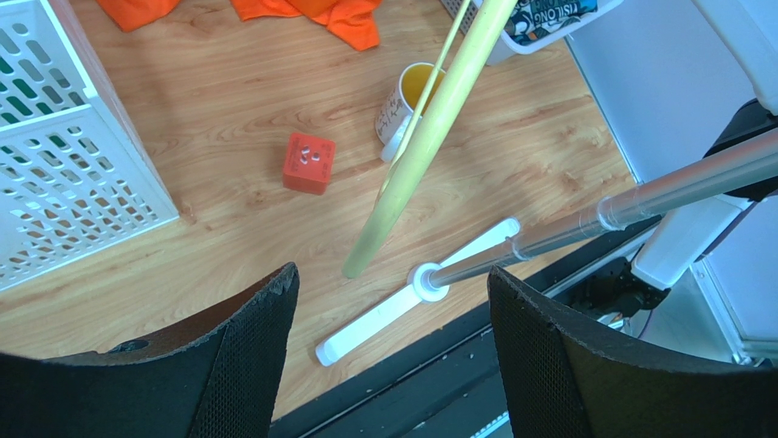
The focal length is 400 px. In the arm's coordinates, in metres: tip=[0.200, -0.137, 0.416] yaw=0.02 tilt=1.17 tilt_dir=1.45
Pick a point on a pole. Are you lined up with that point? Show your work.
Pole: at (744, 165)
Going straight down, the gripper lands at: (296, 315)
Offset right in the image ≈ 0.163 m
Offset up in the image ≈ 0.055 m
Image right, in the arm's axes = (cos(yaw), sin(yaw)) = (cos(0.02), sin(0.02)) = (1.000, 0.020)
Image up, in the arm's axes = (-sin(yaw), cos(yaw)) = (-0.020, 1.000)
Move = offset right × image right + offset up × image up = 0.163 × (1.000, 0.020) + 0.055 × (-0.020, 1.000) = (0.162, 0.058) m
Goal = tip + move = (0.200, -0.137) + (0.162, 0.058) = (0.362, -0.079) m
Length of the move = √(0.162² + 0.058²) = 0.172 m
Lined up (within 0.02 m)? 0.172 ≥ 0.02, so no
